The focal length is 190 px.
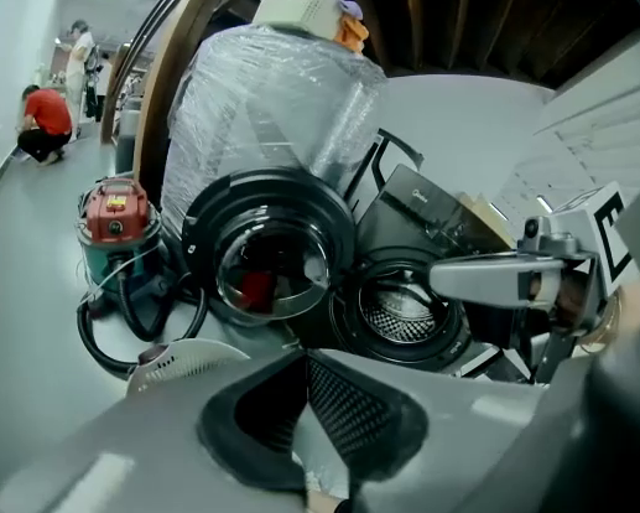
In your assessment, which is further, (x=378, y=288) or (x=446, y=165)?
(x=446, y=165)

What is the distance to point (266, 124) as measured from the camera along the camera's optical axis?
0.41 m

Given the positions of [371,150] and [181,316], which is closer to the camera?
[181,316]

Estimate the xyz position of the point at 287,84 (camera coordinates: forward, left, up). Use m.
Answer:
(0.360, 0.070, 0.425)

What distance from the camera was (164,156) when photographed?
706mm

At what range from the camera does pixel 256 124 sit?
41.0 centimetres

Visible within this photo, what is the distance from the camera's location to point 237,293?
427 mm

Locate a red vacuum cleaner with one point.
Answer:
(116, 214)

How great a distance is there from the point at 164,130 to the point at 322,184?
0.92 m

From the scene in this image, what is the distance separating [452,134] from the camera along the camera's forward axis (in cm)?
121.1

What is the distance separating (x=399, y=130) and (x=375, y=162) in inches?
25.38

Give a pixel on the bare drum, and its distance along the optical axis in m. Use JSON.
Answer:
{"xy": [402, 306], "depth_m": 0.996}

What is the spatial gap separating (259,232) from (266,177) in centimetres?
11.4

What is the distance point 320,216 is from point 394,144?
96.0cm

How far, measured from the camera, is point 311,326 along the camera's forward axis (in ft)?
2.57

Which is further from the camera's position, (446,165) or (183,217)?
(446,165)

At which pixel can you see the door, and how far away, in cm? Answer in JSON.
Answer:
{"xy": [274, 262], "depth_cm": 44.0}

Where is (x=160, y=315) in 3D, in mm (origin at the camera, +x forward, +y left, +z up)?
(571, 629, -236)

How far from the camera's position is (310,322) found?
0.78m

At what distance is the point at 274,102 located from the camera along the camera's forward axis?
384mm
